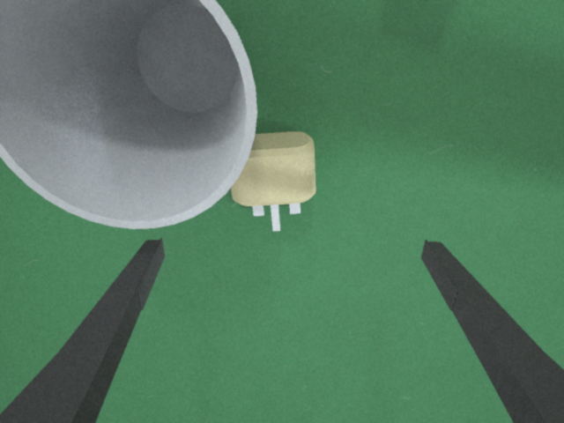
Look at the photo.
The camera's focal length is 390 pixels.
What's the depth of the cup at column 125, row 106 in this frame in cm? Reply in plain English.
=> I'd say 17.9 centimetres.
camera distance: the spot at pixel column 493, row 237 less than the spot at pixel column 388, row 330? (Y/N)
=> Y
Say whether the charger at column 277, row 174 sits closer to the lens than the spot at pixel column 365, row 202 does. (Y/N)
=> Y
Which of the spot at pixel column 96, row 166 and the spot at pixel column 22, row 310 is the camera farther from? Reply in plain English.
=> The spot at pixel column 22, row 310 is the more distant one.
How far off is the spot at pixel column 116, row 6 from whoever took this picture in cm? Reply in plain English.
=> Close to 15.3 centimetres.
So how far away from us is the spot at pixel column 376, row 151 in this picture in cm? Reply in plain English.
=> That's 22.3 centimetres.
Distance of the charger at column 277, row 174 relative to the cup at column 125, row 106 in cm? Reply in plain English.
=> 7.8 centimetres
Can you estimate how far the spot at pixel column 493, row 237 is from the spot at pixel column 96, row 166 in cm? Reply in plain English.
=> Looks like 23.4 centimetres.
